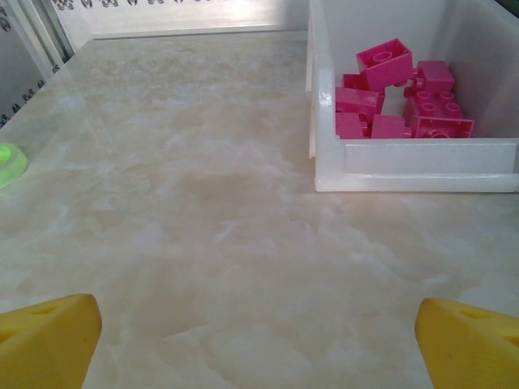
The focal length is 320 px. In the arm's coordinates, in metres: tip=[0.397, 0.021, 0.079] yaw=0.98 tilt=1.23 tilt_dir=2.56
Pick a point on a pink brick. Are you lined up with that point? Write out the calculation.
Pink brick: at (350, 127)
Spot straight below the gripper: (261, 378)
Gap right in the picture ≈ 0.058 m
Gap up in the picture ≈ 0.133 m
Picture right, in the arm's axes = (cos(yaw), sin(yaw)) = (cos(0.98), sin(0.98)) = (0.557, 0.830)
Picture up, in the arm's axes = (-sin(yaw), cos(yaw)) = (-0.830, 0.557)
Move = gap right · picture right + gap up · picture up = 0.058 · (0.557, 0.830) + 0.133 · (-0.830, 0.557) = (-0.078, 0.122) m
New position = tip + move = (0.397, 0.021) + (-0.078, 0.122) = (0.319, 0.143) m
Length of the move = √((-0.078)² + 0.122²) = 0.145 m
Lined up (within 0.02 m)? 0.145 ≥ 0.02, so no
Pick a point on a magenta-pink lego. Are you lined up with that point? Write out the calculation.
Magenta-pink lego: at (386, 64)
Spot straight below the gripper: (261, 378)
Gap right in the picture ≈ 0.090 m
Gap up in the picture ≈ 0.181 m
Picture right, in the arm's axes = (cos(yaw), sin(yaw)) = (cos(0.98), sin(0.98)) = (0.557, 0.830)
Picture up, in the arm's axes = (-sin(yaw), cos(yaw)) = (-0.830, 0.557)
Move = gap right · picture right + gap up · picture up = 0.090 · (0.557, 0.830) + 0.181 · (-0.830, 0.557) = (-0.100, 0.176) m
New position = tip + move = (0.397, 0.021) + (-0.100, 0.176) = (0.297, 0.197) m
Length of the move = √((-0.100)² + 0.176²) = 0.202 m
Lined up (within 0.02 m)? 0.202 ≥ 0.02, so no
